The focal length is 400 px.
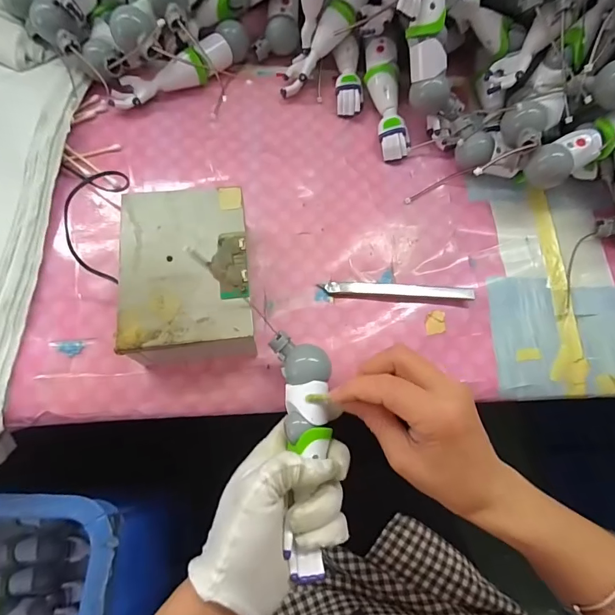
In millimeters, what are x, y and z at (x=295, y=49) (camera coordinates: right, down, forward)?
(-13, -273, 426)

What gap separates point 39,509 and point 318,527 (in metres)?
0.242

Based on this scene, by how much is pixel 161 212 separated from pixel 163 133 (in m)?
0.134

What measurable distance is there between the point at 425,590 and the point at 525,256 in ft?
1.090

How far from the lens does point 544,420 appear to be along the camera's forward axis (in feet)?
2.901

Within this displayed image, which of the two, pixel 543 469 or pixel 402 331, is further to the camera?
pixel 543 469

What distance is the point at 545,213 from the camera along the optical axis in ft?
1.268

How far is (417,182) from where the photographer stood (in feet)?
1.291

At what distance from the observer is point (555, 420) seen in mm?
862

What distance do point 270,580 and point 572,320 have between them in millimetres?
317

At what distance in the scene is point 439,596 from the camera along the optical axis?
37.8cm

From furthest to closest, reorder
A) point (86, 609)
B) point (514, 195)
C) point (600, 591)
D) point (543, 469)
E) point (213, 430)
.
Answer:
1. point (543, 469)
2. point (213, 430)
3. point (514, 195)
4. point (86, 609)
5. point (600, 591)

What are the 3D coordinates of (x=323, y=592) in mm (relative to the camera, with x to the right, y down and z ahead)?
(15, 280, 395)

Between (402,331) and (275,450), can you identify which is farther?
(402,331)

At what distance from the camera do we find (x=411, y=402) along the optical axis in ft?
0.803

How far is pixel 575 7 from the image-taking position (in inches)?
13.88

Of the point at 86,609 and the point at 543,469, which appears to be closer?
the point at 86,609

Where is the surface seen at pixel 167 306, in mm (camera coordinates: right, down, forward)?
(-98, -1, 282)

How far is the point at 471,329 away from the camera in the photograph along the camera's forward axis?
349 millimetres

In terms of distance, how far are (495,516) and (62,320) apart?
348 millimetres

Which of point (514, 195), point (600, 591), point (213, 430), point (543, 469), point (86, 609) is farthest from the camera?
point (543, 469)

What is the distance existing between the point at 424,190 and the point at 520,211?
0.095m

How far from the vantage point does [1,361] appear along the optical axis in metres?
0.312
